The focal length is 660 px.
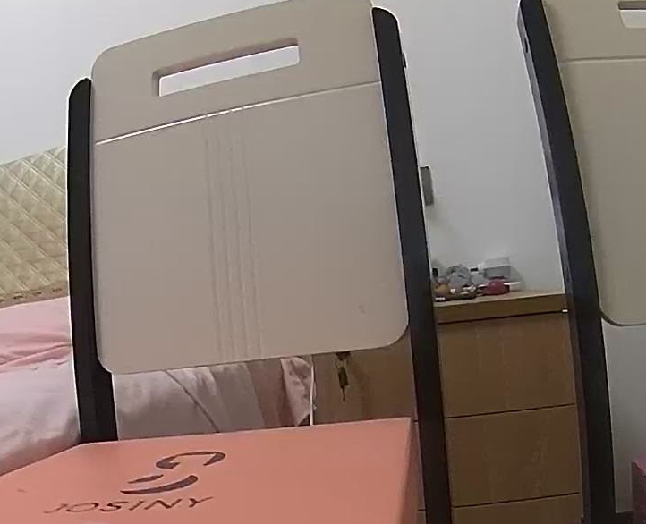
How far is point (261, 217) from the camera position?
1.865 ft

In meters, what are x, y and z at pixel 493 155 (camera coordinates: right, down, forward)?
(0.359, -0.235, 1.384)

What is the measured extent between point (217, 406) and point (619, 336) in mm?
896

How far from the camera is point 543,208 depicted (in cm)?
135.9

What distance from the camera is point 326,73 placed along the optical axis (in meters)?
0.575

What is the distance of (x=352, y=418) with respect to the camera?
0.965m

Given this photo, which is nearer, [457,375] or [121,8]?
[457,375]

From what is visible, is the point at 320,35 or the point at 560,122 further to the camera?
the point at 320,35

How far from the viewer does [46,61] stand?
5.190 ft

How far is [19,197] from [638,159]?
136.1cm

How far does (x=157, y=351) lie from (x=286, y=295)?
0.421 ft

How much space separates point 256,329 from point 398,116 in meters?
0.215

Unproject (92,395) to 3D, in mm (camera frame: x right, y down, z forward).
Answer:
(-212, 118, 579)

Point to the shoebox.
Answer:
(209, 519)

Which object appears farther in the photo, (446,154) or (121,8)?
(121,8)

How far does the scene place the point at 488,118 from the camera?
4.562ft

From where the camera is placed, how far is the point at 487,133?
138.9 cm

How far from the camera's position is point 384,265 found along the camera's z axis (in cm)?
53.7
